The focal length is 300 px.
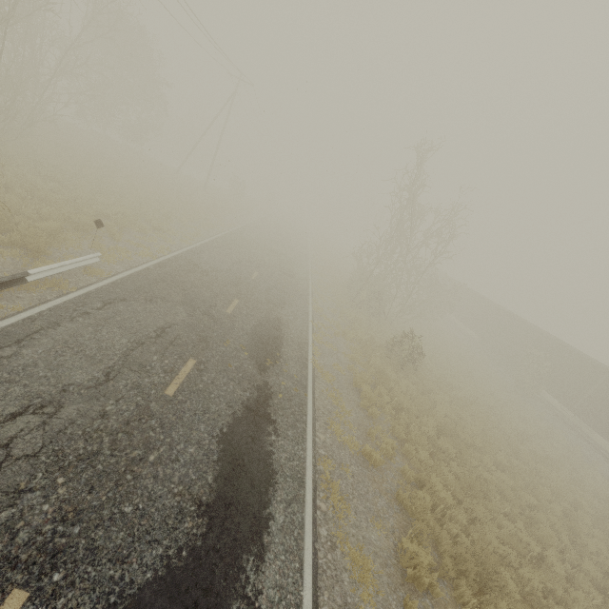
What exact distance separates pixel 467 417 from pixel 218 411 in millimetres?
12635

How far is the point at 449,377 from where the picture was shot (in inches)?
762

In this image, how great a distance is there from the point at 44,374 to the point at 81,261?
13.0 feet

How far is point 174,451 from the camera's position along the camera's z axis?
18.5 feet

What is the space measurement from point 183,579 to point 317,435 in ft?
15.4

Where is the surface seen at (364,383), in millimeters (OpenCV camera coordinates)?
(2339, 3039, 11789)

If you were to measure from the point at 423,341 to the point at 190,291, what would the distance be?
18.3 meters

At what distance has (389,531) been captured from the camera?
6883 millimetres

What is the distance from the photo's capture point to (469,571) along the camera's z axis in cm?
668

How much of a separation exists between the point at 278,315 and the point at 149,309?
5.80 m

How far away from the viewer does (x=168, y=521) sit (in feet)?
15.2

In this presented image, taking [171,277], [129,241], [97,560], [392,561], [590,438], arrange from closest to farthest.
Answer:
[97,560], [392,561], [171,277], [129,241], [590,438]

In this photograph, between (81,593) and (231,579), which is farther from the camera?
(231,579)

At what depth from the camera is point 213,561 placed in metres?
4.50

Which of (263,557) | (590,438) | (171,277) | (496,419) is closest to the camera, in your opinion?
(263,557)

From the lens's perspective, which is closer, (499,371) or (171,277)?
(171,277)

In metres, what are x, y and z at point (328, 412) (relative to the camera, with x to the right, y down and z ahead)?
(0.77, 3.44, 9.69)

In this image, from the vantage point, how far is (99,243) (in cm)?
1139

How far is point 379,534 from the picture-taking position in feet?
21.8

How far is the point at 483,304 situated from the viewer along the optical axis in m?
34.5

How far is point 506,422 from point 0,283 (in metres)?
20.9

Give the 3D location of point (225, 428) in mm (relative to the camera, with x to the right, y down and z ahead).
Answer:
(-1732, 2740, 6719)
